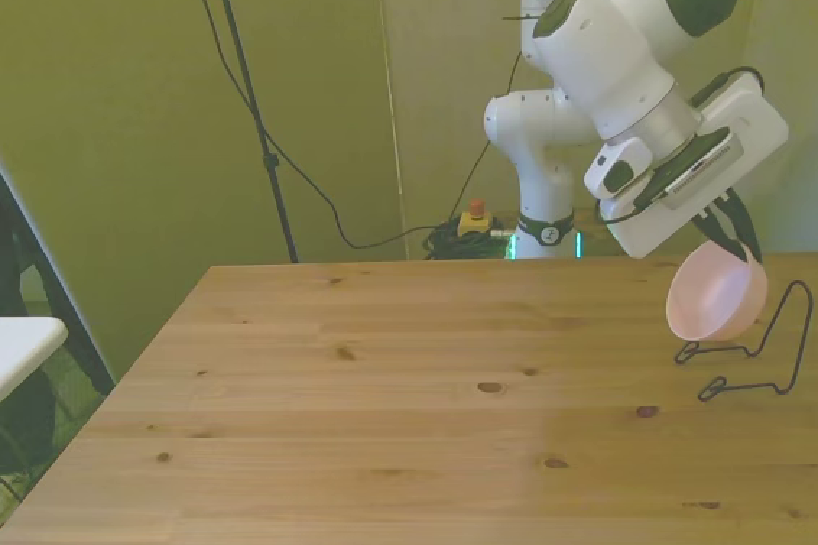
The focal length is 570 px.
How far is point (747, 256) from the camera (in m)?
0.624
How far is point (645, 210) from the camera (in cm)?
59.8
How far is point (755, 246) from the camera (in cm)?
61.9
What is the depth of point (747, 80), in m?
0.562
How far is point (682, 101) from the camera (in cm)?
54.4
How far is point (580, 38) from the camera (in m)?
0.515
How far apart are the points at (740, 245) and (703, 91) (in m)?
0.168
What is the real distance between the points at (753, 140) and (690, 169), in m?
0.065
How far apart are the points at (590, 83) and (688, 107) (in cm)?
10.0
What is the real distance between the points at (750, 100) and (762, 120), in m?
0.024
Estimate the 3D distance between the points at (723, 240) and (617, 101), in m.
0.198
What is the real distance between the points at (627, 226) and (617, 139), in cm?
9.3
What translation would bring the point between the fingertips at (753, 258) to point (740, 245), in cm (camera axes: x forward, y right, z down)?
-1.7, -2.3, -1.3
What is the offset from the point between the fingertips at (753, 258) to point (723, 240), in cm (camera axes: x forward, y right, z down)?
-1.9, -4.2, -1.7
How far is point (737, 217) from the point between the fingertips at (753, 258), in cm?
5.9
